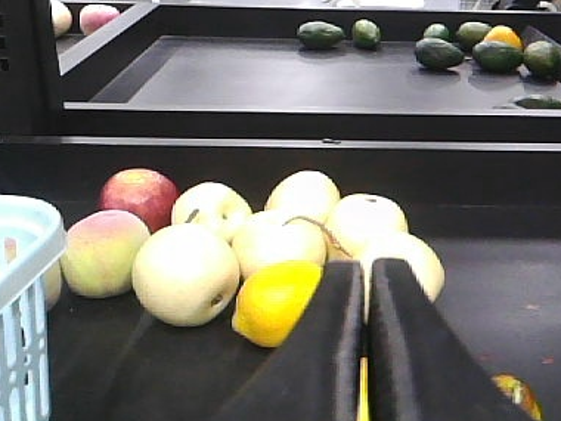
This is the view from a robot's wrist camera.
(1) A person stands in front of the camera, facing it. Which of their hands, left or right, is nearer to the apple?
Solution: right
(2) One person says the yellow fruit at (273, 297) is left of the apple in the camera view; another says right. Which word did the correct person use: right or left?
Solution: right
